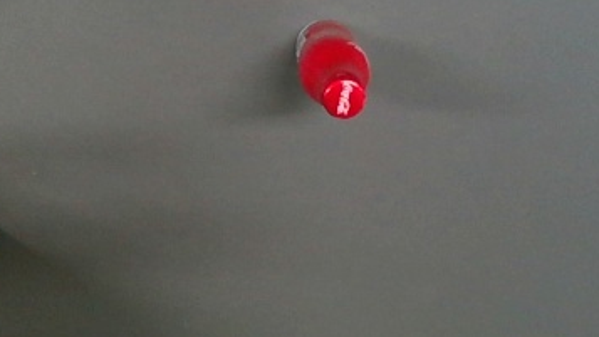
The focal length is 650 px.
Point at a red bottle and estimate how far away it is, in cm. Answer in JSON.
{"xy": [334, 66], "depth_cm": 43.7}
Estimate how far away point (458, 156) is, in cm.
62.0
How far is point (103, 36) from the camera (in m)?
0.591
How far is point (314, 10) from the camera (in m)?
0.579
